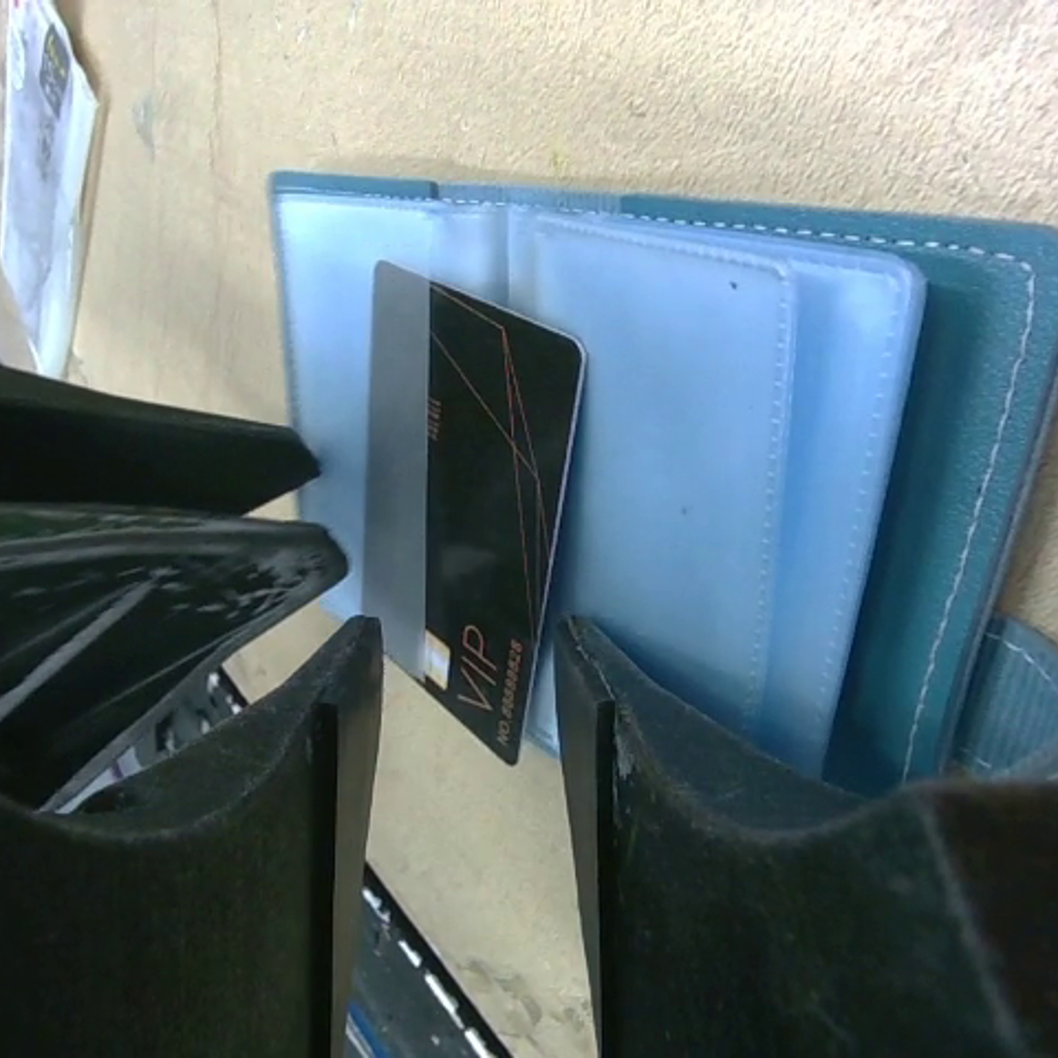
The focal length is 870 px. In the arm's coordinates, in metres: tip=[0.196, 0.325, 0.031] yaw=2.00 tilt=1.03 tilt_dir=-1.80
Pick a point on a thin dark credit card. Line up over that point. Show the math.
Thin dark credit card: at (508, 375)
Spot straight below the gripper: (500, 621)
Error right in the image ≈ 0.003 m
Error up in the image ≈ 0.044 m
Image right, in the arm's axes = (cos(yaw), sin(yaw)) = (cos(2.00), sin(2.00)) = (-0.416, 0.909)
Image up, in the arm's axes = (-sin(yaw), cos(yaw)) = (-0.909, -0.416)
Move = error right × image right + error up × image up = 0.003 × (-0.416, 0.909) + 0.044 × (-0.909, -0.416) = (-0.041, -0.016) m
Goal = tip + move = (0.196, 0.325) + (-0.041, -0.016) = (0.155, 0.309) m
Distance to move = √((-0.041)² + (-0.016)²) = 0.044 m
Lined up before moving (within 0.02 m)? 0.044 ≥ 0.02, so no
